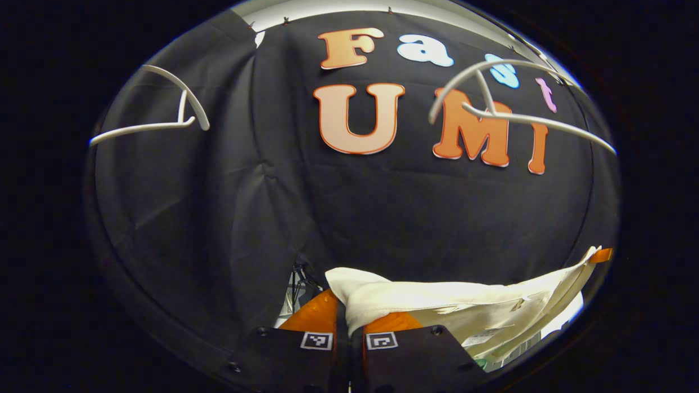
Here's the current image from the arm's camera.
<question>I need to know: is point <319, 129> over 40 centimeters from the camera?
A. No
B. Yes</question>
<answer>B. Yes</answer>
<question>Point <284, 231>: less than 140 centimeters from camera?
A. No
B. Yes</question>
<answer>B. Yes</answer>
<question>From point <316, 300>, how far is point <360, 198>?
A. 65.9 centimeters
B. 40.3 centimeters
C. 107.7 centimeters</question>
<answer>A. 65.9 centimeters</answer>
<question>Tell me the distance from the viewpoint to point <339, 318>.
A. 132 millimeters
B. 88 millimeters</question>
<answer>B. 88 millimeters</answer>
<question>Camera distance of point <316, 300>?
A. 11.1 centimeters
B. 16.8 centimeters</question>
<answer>A. 11.1 centimeters</answer>
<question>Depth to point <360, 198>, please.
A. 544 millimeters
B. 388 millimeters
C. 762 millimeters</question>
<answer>C. 762 millimeters</answer>
